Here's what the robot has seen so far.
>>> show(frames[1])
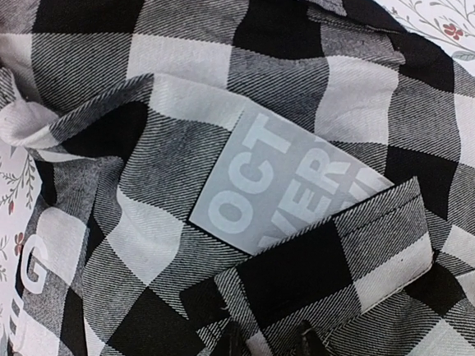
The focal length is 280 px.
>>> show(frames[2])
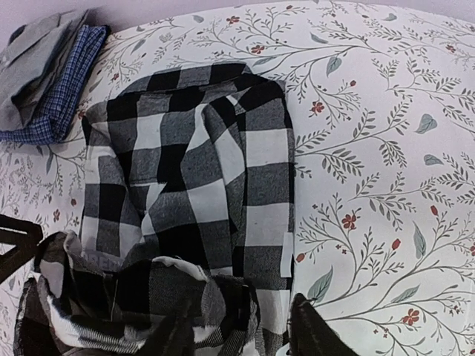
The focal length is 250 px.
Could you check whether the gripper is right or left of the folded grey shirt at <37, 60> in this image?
Right

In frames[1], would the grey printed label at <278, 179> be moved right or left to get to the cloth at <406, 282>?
Right

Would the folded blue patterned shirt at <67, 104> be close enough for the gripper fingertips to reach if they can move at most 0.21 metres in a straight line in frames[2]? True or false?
False

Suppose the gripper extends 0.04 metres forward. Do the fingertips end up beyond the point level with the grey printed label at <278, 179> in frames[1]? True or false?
True

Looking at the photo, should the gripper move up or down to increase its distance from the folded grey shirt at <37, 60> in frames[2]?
Down

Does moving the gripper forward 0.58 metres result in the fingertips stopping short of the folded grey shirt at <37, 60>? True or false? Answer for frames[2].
False

